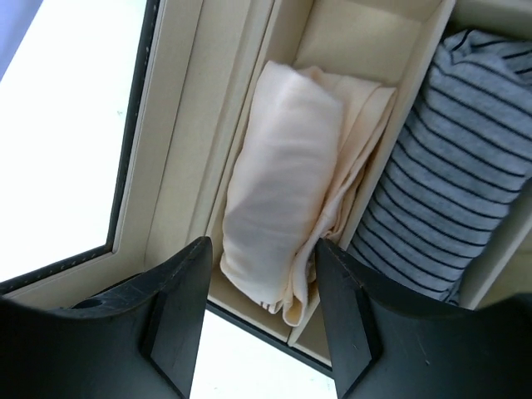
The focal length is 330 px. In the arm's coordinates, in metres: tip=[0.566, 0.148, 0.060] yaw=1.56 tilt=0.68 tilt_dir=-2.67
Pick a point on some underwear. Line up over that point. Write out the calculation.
Underwear: at (283, 183)
Going straight down, the gripper lands at: (260, 237)
Offset right in the image ≈ 0.010 m
Offset up in the image ≈ 0.026 m
Image right, in the arm's axes = (cos(yaw), sin(yaw)) = (cos(1.56), sin(1.56)) = (0.011, 1.000)
Image up, in the arm's axes = (-sin(yaw), cos(yaw)) = (-1.000, 0.011)
Move = offset right × image right + offset up × image up = 0.010 × (0.011, 1.000) + 0.026 × (-1.000, 0.011) = (-0.026, 0.010) m
Goal = tip + move = (0.566, 0.148) + (-0.026, 0.010) = (0.540, 0.158) m
Distance to move = √((-0.026)² + 0.010²) = 0.028 m
Lined up already (within 0.02 m)? 0.028 ≥ 0.02, so no
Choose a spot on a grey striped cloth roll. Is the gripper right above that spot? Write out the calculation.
Grey striped cloth roll: at (457, 191)
Going straight down, the gripper lands at: (260, 237)
Offset right in the image ≈ 0.077 m
Offset up in the image ≈ 0.030 m
Image right, in the arm's axes = (cos(yaw), sin(yaw)) = (cos(1.56), sin(1.56)) = (0.011, 1.000)
Image up, in the arm's axes = (-sin(yaw), cos(yaw)) = (-1.000, 0.011)
Move = offset right × image right + offset up × image up = 0.077 × (0.011, 1.000) + 0.030 × (-1.000, 0.011) = (-0.029, 0.077) m
Goal = tip + move = (0.566, 0.148) + (-0.029, 0.077) = (0.537, 0.225) m
Distance to move = √((-0.029)² + 0.077²) = 0.082 m
Lined up (within 0.02 m)? 0.082 ≥ 0.02, so no
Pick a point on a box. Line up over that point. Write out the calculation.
Box: at (169, 166)
Going straight down, the gripper lands at: (260, 237)
Offset right in the image ≈ -0.045 m
Offset up in the image ≈ 0.031 m
Image right, in the arm's axes = (cos(yaw), sin(yaw)) = (cos(1.56), sin(1.56)) = (0.011, 1.000)
Image up, in the arm's axes = (-sin(yaw), cos(yaw)) = (-1.000, 0.011)
Move = offset right × image right + offset up × image up = -0.045 × (0.011, 1.000) + 0.031 × (-1.000, 0.011) = (-0.031, -0.045) m
Goal = tip + move = (0.566, 0.148) + (-0.031, -0.045) = (0.535, 0.103) m
Distance to move = √((-0.031)² + (-0.045)²) = 0.055 m
Lined up already (within 0.02 m)? 0.055 ≥ 0.02, so no
